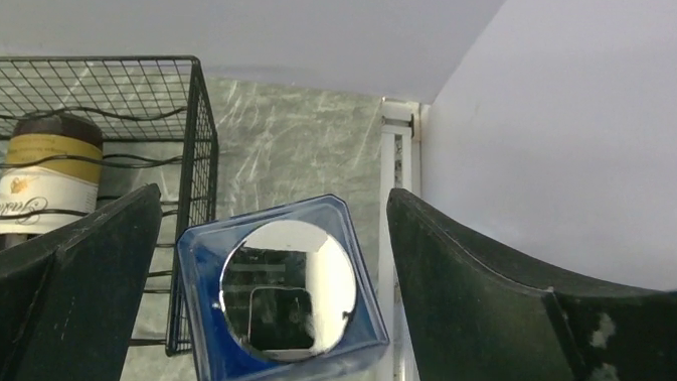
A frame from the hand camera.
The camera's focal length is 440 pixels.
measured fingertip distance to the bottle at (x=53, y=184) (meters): 0.270
